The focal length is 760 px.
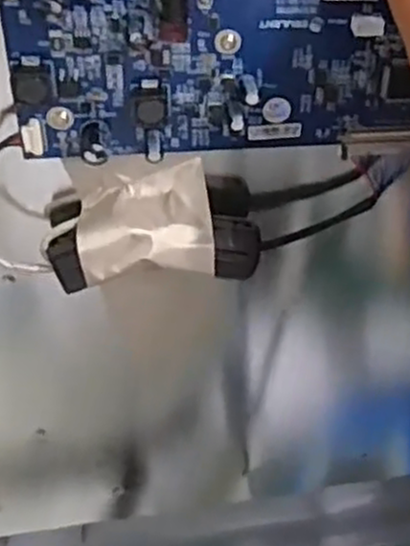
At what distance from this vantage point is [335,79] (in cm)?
26.8

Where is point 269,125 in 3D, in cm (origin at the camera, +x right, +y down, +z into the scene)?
(2.4, -5.5, 27.8)

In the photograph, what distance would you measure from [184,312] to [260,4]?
18.47 inches

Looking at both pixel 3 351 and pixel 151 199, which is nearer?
pixel 151 199

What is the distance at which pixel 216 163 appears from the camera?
674 millimetres

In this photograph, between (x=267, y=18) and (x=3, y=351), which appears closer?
(x=267, y=18)

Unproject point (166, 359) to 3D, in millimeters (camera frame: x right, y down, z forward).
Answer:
(-32, 75, 698)

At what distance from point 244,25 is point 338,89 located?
0.143 feet

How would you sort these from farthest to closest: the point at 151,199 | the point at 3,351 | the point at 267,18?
the point at 3,351 → the point at 151,199 → the point at 267,18

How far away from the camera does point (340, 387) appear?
1.038 metres

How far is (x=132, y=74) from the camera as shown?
0.854 ft

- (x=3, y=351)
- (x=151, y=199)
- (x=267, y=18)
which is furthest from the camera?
(x=3, y=351)

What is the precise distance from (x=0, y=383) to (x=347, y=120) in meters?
0.405

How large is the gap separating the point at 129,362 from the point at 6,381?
107mm

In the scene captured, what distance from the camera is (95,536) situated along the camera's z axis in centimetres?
48.7

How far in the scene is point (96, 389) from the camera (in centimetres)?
65.9

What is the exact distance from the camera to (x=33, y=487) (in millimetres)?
643

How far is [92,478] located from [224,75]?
493mm

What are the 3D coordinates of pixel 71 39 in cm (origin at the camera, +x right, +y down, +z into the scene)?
(-4.3, -7.6, 25.1)

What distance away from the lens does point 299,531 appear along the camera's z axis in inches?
19.30

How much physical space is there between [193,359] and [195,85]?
499 millimetres

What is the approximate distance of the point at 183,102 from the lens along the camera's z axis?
0.269 metres
